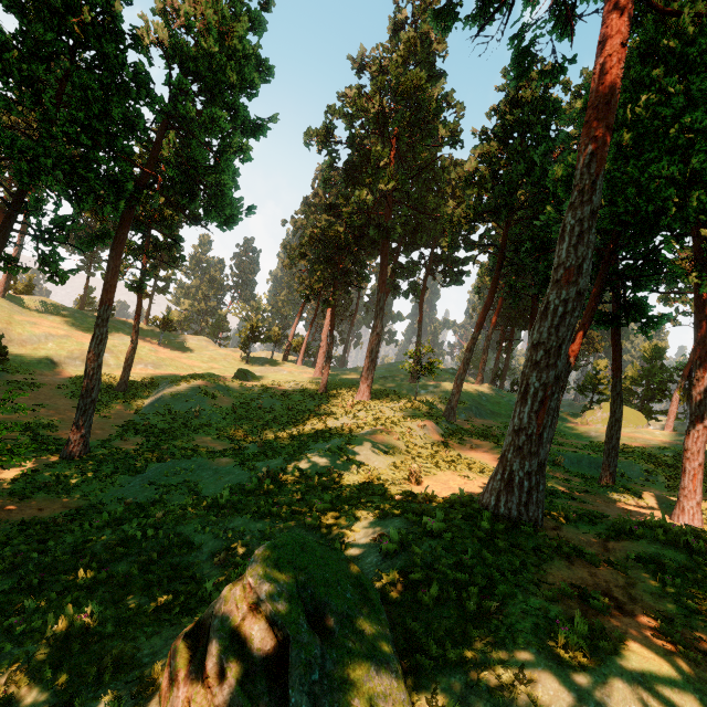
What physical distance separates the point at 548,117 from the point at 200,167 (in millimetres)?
24646

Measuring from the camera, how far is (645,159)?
14484 millimetres

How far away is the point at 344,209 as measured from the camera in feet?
96.1

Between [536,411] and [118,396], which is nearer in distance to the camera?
[536,411]

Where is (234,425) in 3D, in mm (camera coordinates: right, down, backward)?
(-8278, 5044, -24641)

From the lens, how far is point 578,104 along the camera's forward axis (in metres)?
14.2

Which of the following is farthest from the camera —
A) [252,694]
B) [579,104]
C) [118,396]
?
[118,396]

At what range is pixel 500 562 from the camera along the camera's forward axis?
7.49m

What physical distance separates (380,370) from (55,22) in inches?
2039

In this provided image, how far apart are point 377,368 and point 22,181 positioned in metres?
54.5

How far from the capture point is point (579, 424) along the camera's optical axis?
40.6 meters

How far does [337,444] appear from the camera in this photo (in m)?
16.7

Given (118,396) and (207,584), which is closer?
(207,584)

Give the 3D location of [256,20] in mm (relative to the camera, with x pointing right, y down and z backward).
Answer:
(-5627, -19388, -20578)

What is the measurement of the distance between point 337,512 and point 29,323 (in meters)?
44.0

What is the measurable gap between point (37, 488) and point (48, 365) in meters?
23.0

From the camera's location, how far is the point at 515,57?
17.2 m

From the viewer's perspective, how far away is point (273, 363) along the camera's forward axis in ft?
174

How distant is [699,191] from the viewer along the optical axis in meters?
12.4

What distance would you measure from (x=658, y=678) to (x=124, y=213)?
24.4m

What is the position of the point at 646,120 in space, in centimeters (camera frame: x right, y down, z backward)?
(1146, -909, -1381)

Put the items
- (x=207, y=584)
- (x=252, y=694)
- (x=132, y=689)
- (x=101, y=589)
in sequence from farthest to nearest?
(x=101, y=589) → (x=207, y=584) → (x=132, y=689) → (x=252, y=694)

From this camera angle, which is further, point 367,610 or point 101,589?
point 101,589
